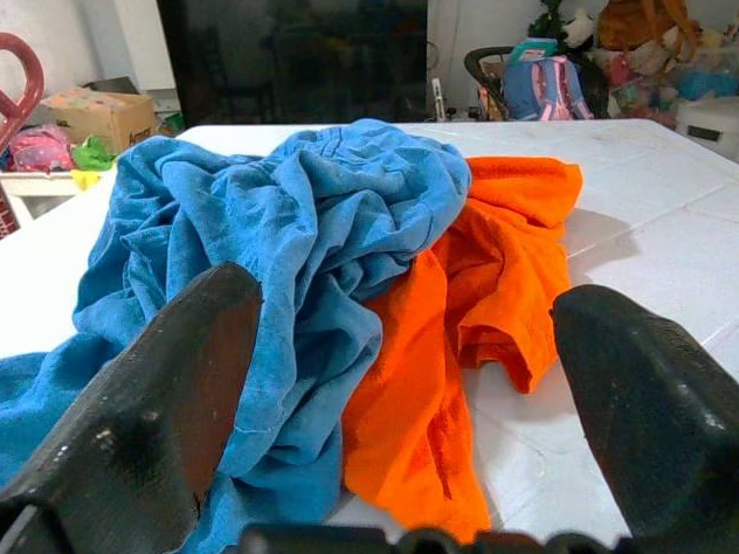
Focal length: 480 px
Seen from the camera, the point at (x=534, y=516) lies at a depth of 18.5 cm.
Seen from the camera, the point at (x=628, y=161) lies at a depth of 56.5 cm.
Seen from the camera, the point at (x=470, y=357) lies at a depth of 24.7 cm.
